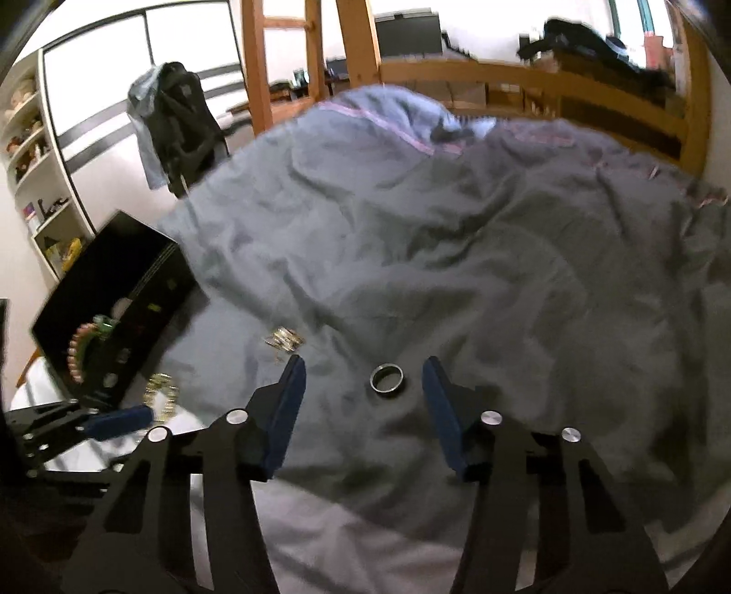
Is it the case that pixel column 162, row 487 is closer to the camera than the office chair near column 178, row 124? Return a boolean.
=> true
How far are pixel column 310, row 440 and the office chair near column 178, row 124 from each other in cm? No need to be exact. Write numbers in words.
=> one hundred fifty centimetres
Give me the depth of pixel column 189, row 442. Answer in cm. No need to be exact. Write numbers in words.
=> seven centimetres
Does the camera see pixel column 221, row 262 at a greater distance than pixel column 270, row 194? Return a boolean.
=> false
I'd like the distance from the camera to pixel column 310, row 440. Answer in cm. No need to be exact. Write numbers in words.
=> fourteen centimetres
